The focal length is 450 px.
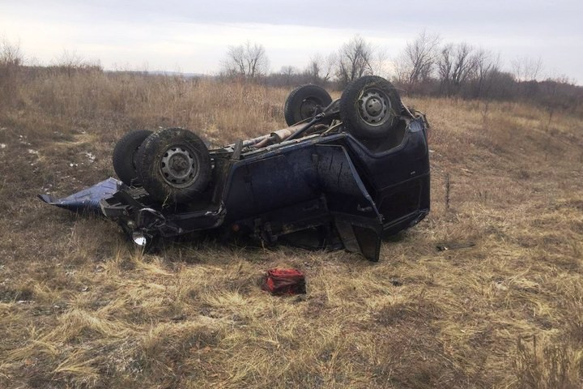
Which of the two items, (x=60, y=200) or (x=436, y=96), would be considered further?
(x=436, y=96)

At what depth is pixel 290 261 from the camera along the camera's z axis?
4.54 metres

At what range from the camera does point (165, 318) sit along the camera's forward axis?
3342 millimetres

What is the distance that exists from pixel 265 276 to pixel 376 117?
2287 mm

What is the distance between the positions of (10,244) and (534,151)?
1738 cm

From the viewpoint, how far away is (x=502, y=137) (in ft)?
55.9

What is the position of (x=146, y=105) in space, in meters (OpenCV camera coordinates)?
(-3.45, -2.11, 10.80)

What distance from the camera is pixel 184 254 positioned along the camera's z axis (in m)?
4.74

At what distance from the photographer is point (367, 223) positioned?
453 centimetres

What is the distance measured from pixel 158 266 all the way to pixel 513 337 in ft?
10.0

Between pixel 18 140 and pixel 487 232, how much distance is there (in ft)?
24.0

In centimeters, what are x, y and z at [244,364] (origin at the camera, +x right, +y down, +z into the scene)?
(-29, 103, 277)

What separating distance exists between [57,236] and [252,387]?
3533 mm

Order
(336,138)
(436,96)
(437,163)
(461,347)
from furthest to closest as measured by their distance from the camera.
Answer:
(436,96), (437,163), (336,138), (461,347)

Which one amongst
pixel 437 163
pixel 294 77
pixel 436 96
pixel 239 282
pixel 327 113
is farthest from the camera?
pixel 294 77

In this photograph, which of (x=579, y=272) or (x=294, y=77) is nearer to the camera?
(x=579, y=272)

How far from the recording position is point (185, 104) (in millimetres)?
11445

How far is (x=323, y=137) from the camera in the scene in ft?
15.7

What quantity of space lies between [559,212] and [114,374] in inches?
269

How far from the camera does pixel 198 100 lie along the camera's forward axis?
11734mm

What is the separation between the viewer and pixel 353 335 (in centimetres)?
310

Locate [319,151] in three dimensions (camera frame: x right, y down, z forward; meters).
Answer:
(0.29, -0.45, 4.69)

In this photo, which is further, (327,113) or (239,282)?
(327,113)
